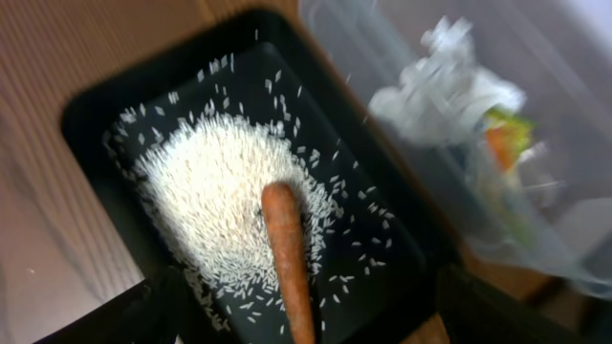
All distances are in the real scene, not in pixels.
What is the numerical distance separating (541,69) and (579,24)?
78 mm

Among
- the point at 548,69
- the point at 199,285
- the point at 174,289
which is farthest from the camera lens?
the point at 548,69

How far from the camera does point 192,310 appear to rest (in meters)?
0.226

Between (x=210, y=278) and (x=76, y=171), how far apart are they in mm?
139

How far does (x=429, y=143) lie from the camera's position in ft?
0.727

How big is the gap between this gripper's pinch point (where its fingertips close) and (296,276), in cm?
13.3

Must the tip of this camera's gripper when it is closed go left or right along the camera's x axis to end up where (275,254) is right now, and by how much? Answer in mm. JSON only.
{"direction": "left", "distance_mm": 23}

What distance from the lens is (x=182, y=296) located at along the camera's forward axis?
97 millimetres

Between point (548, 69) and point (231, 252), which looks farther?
point (548, 69)

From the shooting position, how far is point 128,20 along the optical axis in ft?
0.921

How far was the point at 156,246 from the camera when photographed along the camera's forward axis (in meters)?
0.237

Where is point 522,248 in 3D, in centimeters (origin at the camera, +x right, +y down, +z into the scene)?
(13.8, 4.9, 19.9)

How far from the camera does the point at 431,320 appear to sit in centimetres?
25.0

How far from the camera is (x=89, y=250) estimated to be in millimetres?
236

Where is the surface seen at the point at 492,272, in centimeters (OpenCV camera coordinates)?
(15.7, 8.6, 26.3)

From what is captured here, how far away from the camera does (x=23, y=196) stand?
0.239m

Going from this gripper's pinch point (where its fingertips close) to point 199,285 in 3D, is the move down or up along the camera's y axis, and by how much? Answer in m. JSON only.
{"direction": "down", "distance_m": 0.052}

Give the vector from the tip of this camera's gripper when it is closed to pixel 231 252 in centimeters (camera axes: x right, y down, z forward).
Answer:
(-5.9, 2.9, 14.7)

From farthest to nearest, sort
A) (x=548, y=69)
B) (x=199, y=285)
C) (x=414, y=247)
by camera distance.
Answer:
(x=548, y=69)
(x=414, y=247)
(x=199, y=285)

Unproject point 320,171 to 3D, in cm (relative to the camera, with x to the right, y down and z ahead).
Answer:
(1.0, -0.1, 26.5)

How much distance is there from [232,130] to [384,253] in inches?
6.44

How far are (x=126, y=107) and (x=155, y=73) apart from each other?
39 mm

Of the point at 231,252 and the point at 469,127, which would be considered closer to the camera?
the point at 231,252

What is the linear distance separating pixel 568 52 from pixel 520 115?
98 mm

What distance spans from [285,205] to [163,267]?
0.335 ft

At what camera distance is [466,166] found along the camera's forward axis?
0.199 meters

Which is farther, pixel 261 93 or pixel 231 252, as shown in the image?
pixel 261 93
